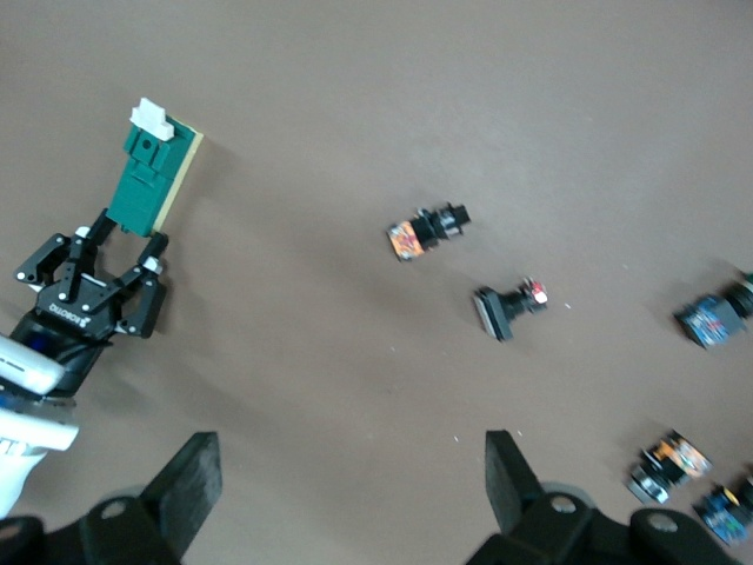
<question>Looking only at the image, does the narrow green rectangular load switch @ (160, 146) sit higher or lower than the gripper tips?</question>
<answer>higher</answer>
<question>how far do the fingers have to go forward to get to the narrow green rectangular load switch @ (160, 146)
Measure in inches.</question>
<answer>11.0 inches</answer>
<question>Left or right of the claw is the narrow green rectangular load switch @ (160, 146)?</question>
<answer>left</answer>
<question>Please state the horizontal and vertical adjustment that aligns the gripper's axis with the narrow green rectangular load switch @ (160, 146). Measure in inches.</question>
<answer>left: 7.5 inches, then up: 6.2 inches</answer>
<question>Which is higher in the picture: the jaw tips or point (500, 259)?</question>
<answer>point (500, 259)</answer>
